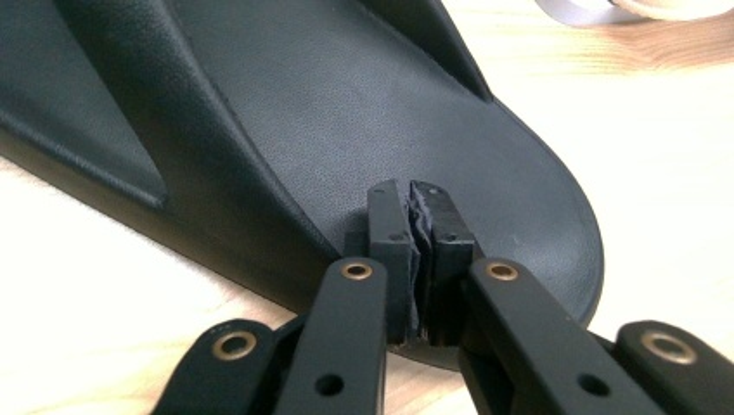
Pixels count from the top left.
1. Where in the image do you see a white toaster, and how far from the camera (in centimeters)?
white toaster not visible
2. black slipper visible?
yep
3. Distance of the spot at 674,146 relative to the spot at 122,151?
23.7 cm
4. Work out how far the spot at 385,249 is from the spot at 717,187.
20.7 cm
